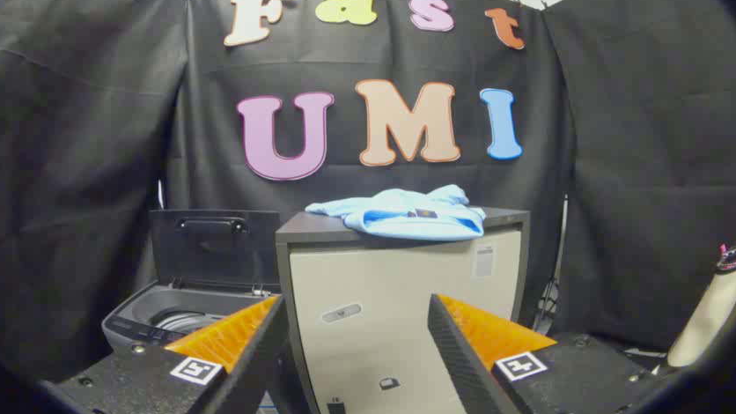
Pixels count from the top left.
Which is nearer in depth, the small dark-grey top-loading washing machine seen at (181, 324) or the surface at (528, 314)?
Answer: The small dark-grey top-loading washing machine seen at (181, 324)
